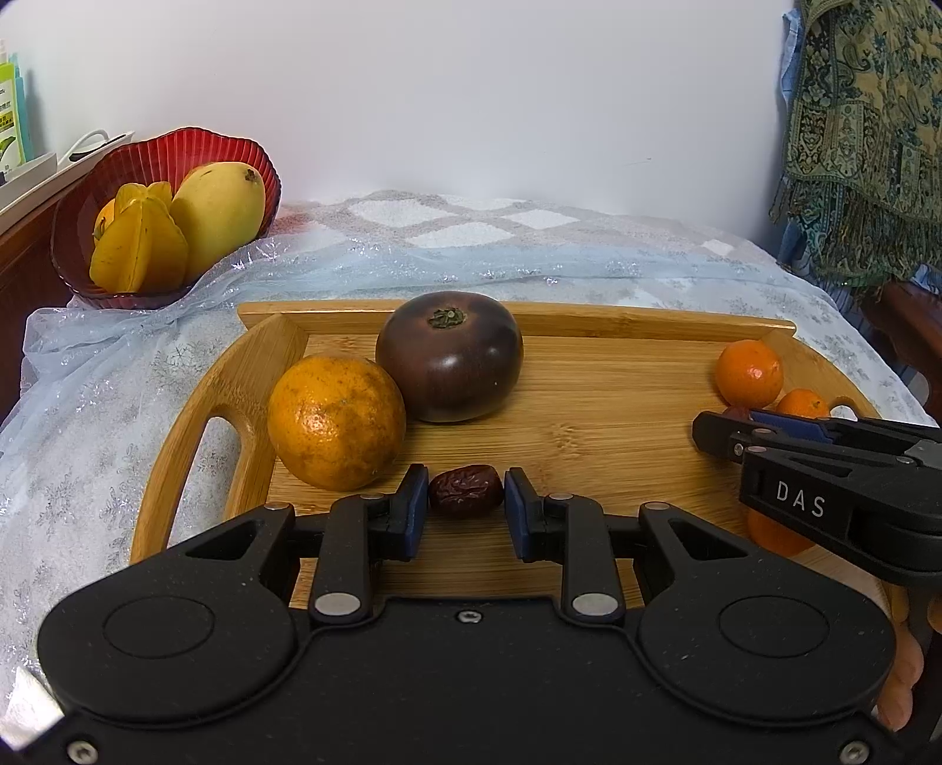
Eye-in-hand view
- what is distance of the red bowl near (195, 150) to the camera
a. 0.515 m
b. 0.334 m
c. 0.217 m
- b
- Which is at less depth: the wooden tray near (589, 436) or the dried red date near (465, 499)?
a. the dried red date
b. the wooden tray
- a
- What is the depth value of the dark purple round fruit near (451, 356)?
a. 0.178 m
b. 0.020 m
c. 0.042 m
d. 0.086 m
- a
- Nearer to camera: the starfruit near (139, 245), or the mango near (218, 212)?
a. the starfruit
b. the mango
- a
